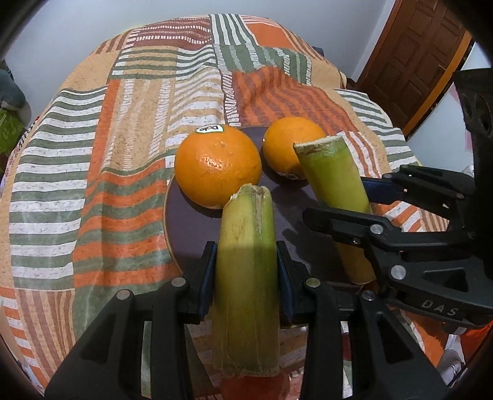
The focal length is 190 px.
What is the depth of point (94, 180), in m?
0.15
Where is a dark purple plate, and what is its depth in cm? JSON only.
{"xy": [197, 228], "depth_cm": 13.9}
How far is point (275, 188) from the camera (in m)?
0.17
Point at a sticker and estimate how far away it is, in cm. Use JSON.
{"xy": [210, 129], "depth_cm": 12.8}
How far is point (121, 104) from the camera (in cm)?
20.5
